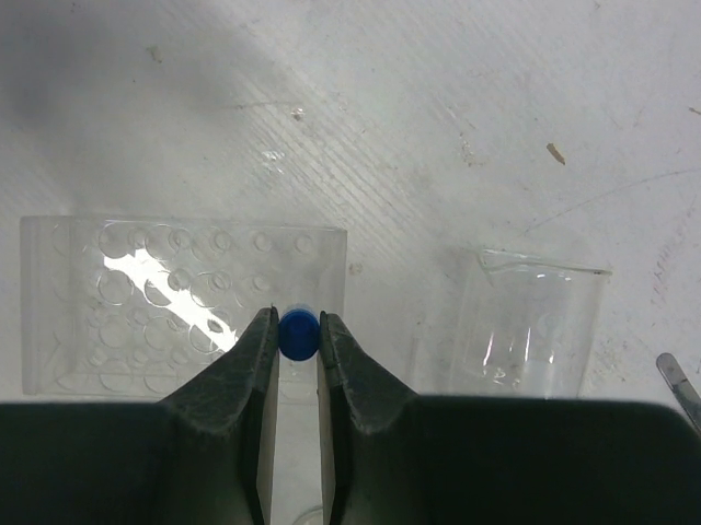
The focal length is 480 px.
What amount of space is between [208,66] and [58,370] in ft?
0.54

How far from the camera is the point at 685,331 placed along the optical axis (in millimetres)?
250

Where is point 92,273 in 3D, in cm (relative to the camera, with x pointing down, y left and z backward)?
(0.6, 12.4, -21.7)

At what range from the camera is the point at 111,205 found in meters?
0.21

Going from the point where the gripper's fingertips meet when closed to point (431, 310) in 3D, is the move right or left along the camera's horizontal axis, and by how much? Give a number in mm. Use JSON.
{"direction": "right", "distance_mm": 55}

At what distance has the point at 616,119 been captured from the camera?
236mm

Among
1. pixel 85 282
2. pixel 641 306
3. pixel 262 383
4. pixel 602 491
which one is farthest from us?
pixel 641 306

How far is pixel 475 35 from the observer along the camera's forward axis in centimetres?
22.5

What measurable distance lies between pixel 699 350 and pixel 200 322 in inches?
9.76

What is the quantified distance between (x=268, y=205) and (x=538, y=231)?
13.0 centimetres

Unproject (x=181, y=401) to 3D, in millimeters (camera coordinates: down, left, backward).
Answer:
(23, 28, -76)

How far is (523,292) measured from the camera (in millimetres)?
239

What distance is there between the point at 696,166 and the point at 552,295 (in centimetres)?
9.2

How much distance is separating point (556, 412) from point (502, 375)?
221 millimetres

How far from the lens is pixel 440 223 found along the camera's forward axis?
0.23m

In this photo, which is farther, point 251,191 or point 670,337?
point 670,337

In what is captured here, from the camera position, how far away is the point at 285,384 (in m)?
0.23

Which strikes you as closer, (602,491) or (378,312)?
(602,491)

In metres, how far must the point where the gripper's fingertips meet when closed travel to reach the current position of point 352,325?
0.09

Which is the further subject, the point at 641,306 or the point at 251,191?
the point at 641,306

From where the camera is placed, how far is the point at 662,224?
0.798 ft

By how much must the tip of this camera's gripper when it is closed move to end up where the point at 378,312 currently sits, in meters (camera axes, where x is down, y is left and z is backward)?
(0.006, -0.030, -0.084)

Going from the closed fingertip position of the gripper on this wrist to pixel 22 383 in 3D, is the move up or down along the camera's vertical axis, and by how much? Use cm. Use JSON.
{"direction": "down", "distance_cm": 4.2}

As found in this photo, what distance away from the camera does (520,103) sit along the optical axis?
0.755 ft

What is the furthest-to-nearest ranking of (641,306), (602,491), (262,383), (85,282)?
(641,306)
(85,282)
(262,383)
(602,491)

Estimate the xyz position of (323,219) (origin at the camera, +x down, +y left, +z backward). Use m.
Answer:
(-0.021, 0.013, -0.226)

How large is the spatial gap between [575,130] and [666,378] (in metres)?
0.13
